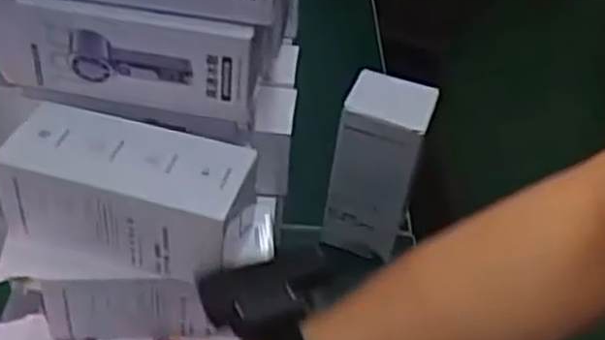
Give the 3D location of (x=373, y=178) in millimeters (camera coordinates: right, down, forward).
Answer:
(62, 8, 675)

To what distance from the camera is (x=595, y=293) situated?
37.3 cm

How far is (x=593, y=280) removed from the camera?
0.371m

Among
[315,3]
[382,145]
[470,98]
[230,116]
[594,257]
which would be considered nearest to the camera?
[594,257]

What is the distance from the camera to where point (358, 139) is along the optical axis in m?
0.648

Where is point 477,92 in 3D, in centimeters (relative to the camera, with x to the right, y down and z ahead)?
(40.0, -17.7, 176.6)

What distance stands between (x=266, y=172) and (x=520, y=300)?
12.52 inches

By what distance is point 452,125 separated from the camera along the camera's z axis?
1808 mm

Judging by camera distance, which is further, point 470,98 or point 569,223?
point 470,98

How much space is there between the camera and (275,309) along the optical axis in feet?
1.292

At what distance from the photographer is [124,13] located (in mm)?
482

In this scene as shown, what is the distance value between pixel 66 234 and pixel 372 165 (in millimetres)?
268

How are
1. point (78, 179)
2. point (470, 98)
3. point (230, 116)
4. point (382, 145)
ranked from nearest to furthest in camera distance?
point (78, 179) < point (230, 116) < point (382, 145) < point (470, 98)

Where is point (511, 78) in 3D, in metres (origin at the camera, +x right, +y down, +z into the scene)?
(0.470, -0.205, 1.741)

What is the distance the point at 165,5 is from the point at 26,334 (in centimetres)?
26.1

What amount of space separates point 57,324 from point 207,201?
165mm

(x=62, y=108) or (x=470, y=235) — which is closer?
(x=470, y=235)

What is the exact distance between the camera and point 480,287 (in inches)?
14.91

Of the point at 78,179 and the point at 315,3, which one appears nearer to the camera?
the point at 78,179

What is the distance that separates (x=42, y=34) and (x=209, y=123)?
12.6 centimetres

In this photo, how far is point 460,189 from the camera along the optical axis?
7.016 ft

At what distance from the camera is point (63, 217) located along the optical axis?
51.0 centimetres
